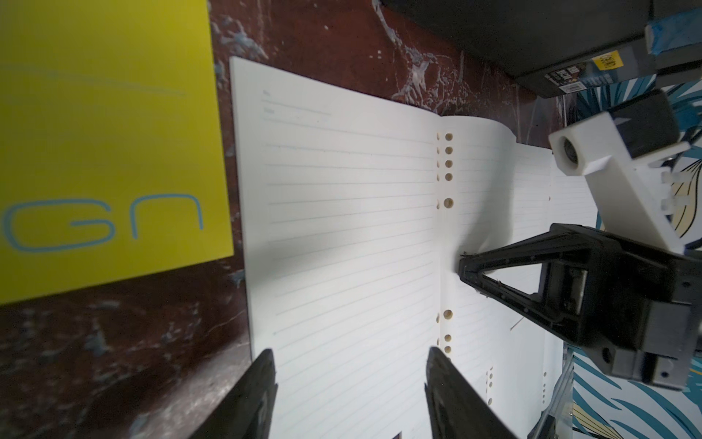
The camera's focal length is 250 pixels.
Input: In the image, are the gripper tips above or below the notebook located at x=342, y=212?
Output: below
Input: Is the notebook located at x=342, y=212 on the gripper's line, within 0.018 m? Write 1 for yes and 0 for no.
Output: 0
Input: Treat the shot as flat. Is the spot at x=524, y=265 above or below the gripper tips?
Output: above
